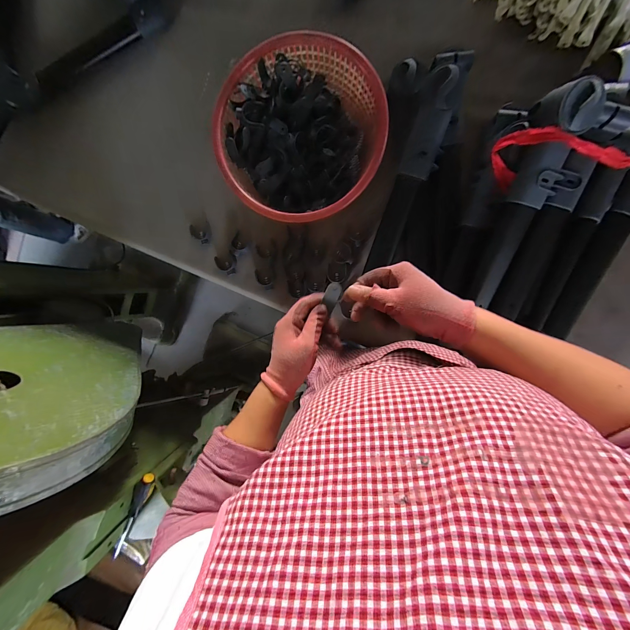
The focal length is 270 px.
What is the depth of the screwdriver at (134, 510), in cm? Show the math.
Edges: (154, 476), (112, 554)
Actual size parallel to the image plane ≈ 19.8 cm
Size in the image = √((154 − 112)² + (554 − 476)²) = 89 px
Depth = focal length × actual size ÷ size in the image = 270 × 19.8 ÷ 89 = 60.1 cm
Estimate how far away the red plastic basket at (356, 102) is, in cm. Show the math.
Edges: (299, 30), (299, 223)
Actual size parallel to the image plane ≈ 36.1 cm
Size in the image = 223 − 30 = 193 px
Depth = focal length × actual size ÷ size in the image = 270 × 36.1 ÷ 193 = 50.5 cm
